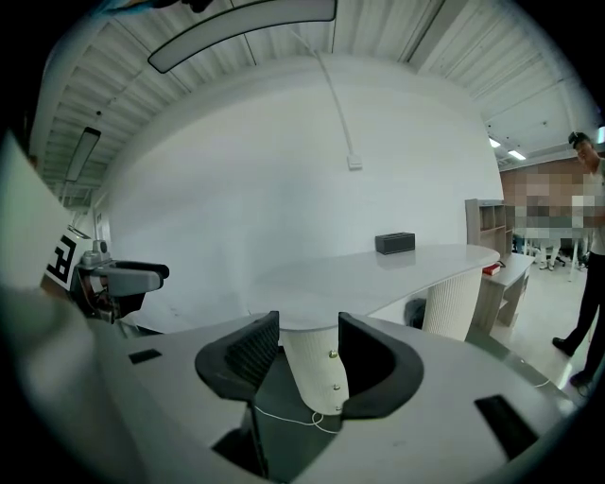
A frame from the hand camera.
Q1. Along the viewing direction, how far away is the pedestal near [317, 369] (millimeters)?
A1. 416 millimeters

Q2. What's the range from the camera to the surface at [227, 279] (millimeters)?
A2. 958 millimeters

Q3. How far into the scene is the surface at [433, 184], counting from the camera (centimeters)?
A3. 80.4 centimeters

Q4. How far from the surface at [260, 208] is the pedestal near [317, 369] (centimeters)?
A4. 89.3 centimeters

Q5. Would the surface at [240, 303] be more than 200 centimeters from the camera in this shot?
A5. No

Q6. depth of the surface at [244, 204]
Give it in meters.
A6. 0.892 meters

